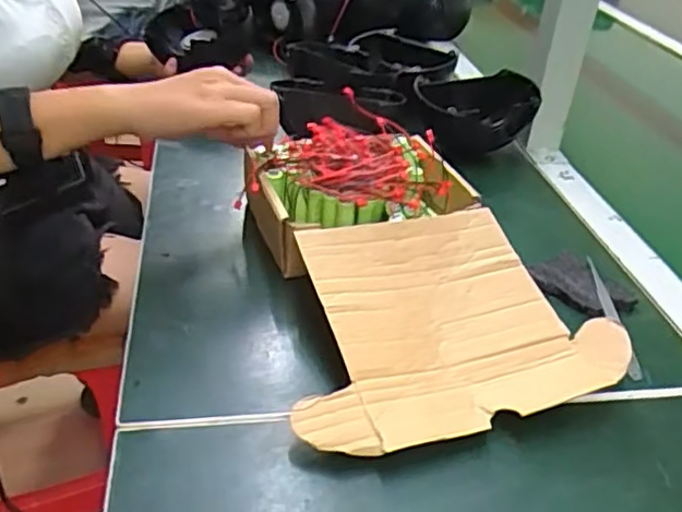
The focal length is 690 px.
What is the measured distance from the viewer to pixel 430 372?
0.437 meters

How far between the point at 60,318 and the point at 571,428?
62.6cm

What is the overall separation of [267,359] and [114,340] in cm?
53.5

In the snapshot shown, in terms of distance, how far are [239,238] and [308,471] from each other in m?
0.263

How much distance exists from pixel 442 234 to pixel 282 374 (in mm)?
166

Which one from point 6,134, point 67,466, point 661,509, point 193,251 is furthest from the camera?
point 67,466

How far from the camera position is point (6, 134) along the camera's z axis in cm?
49.2

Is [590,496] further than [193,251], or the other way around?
[193,251]

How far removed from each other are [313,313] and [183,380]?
0.376 feet

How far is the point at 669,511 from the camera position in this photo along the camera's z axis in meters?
0.380

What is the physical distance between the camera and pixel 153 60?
809 millimetres

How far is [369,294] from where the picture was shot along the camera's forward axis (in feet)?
1.544

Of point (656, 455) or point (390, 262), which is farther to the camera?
point (390, 262)

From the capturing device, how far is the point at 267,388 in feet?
1.419

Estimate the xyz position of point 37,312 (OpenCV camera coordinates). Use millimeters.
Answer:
(-362, 68, 825)

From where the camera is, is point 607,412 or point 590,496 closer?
point 590,496

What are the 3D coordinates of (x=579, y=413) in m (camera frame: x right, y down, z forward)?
(0.155, 0.102, 0.443)

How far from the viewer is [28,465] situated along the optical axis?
4.012ft

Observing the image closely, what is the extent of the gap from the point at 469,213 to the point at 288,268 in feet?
0.480

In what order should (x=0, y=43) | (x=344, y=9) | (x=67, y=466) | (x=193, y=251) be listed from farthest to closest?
(x=67, y=466), (x=344, y=9), (x=0, y=43), (x=193, y=251)

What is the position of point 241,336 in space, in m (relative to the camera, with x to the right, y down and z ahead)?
(-0.068, 0.056, 0.472)

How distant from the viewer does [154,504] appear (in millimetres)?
355

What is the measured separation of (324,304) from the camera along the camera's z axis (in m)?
0.450
